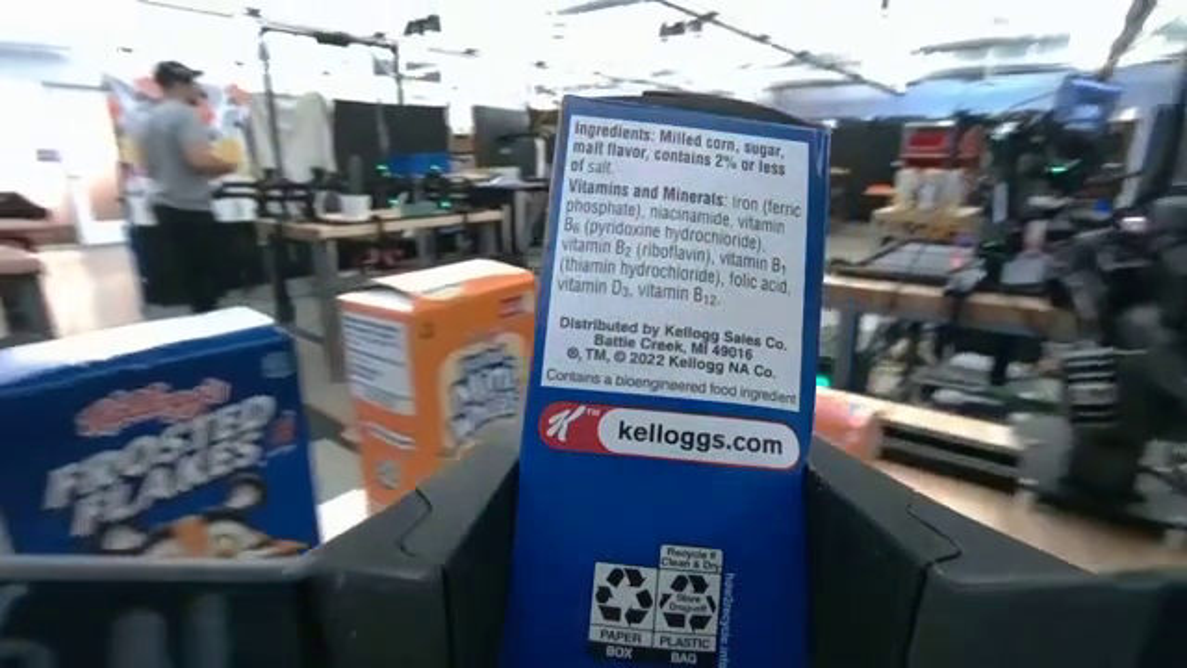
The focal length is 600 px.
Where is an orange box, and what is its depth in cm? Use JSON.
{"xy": [438, 323], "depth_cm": 22.1}
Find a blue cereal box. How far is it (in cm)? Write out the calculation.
Location: (661, 578)
Endpoints: (530, 382), (812, 395)
Apparent size = sqrt((812 - 530)**2 + (395 - 382)**2) = 282 px
True size ~ 4.0 cm
Depth = focal length * true size / apparent size = 600 * 4.0 / 282 = 8.5 cm
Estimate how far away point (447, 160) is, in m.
4.123
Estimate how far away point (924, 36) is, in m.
5.187
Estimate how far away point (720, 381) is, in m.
0.085
